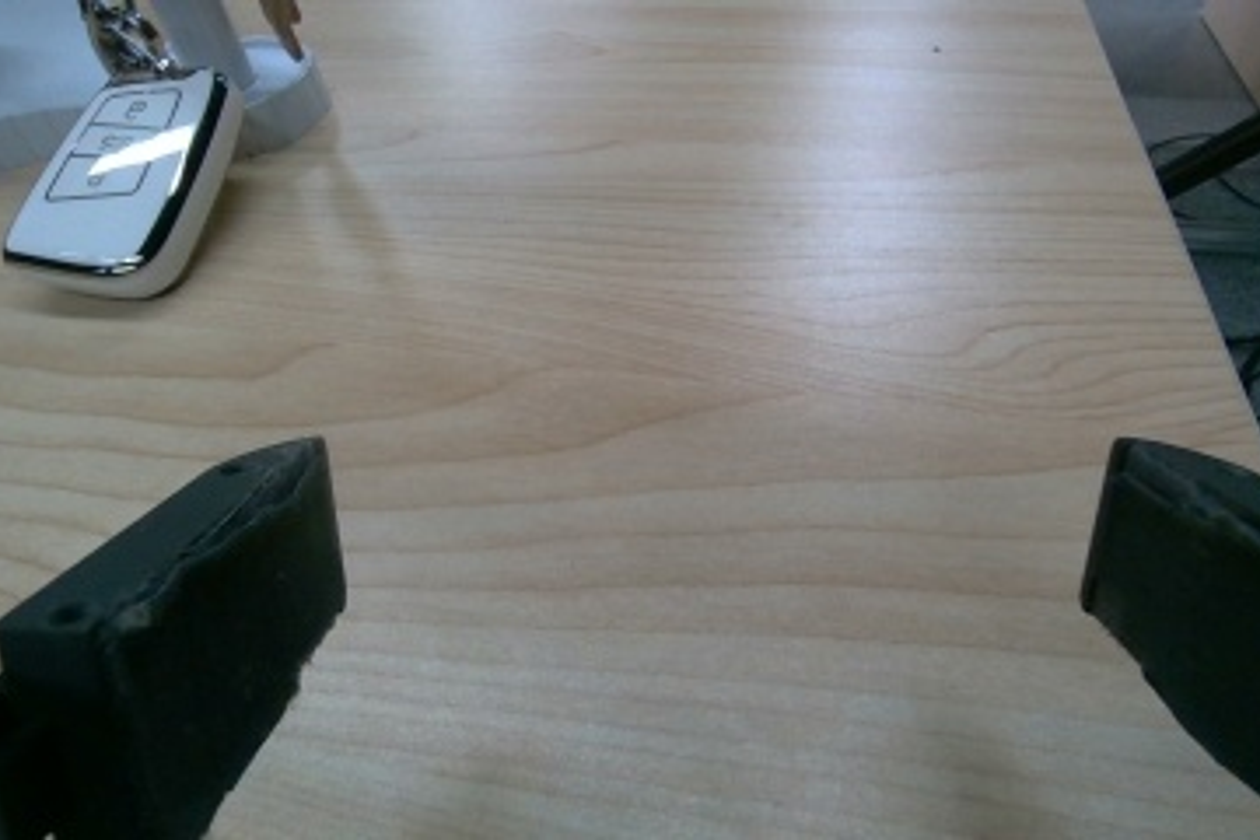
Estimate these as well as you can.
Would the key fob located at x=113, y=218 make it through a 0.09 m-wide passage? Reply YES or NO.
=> YES
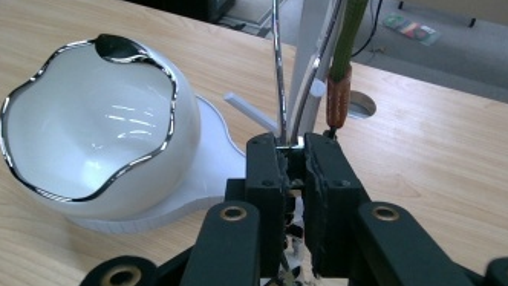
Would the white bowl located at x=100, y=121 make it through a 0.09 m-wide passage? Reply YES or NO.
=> NO
